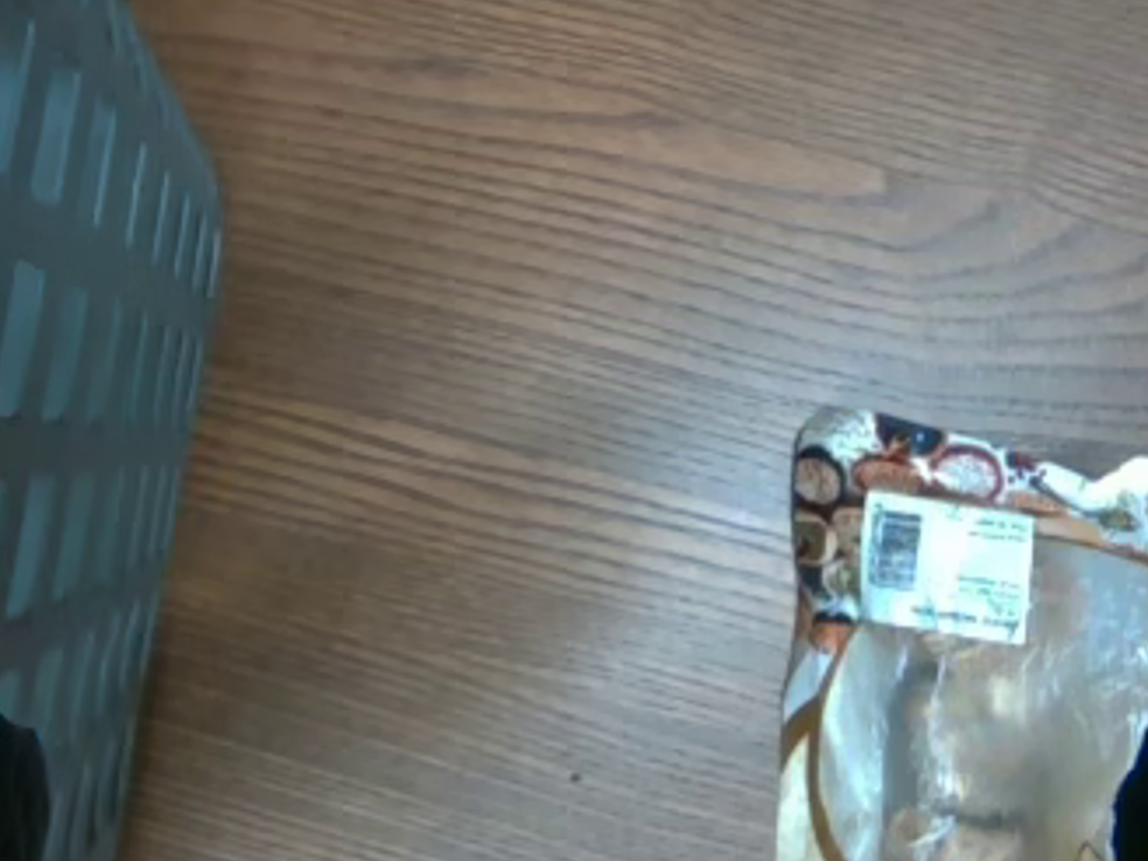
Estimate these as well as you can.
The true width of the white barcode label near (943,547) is 48 mm.
